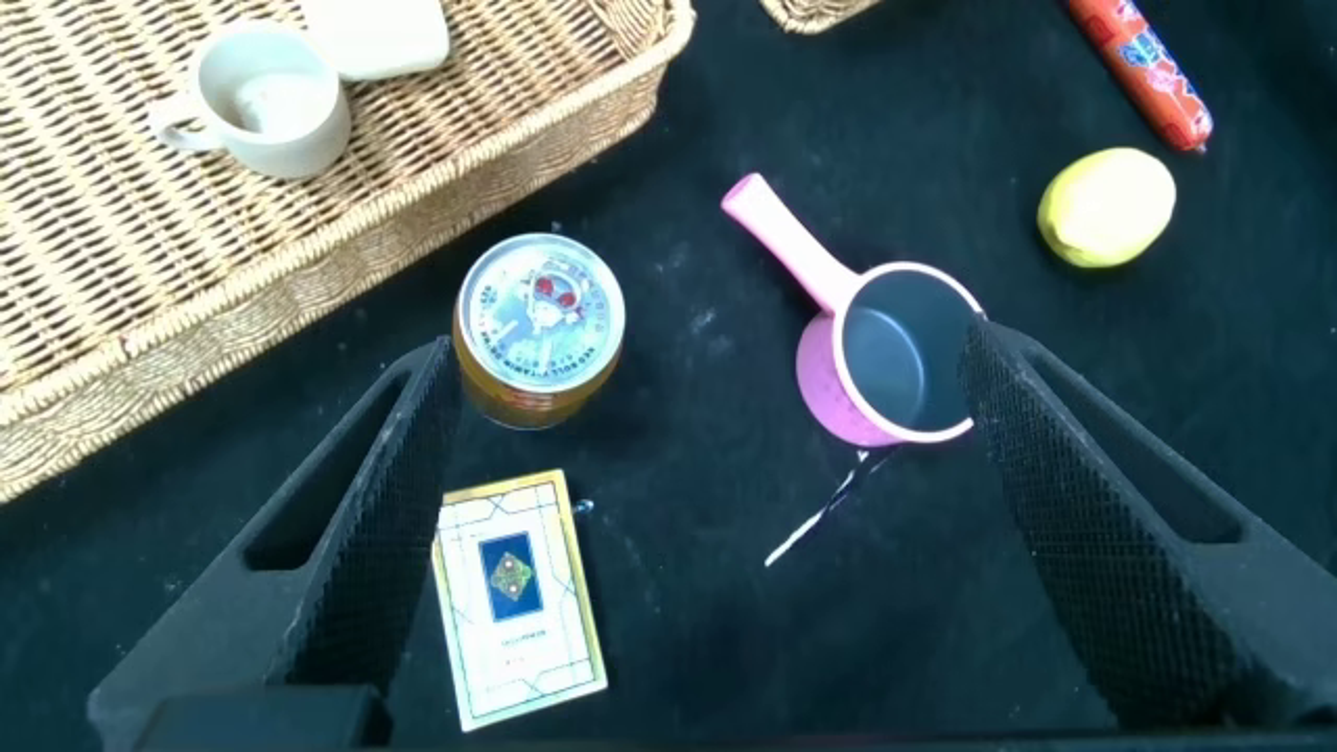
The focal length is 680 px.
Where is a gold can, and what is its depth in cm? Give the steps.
Pixel: (540, 310)
Edge pixels: (454, 331), (623, 331)
Size in the image = 623 - 454 = 169 px
Real size ≈ 6.0 cm
Depth = focal length * real size / size in the image = 680 * 6.0 / 169 = 24.1 cm
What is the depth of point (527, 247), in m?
0.246
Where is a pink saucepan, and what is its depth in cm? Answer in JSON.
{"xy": [884, 337], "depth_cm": 36.8}
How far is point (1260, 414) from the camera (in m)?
0.434
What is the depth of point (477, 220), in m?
0.327
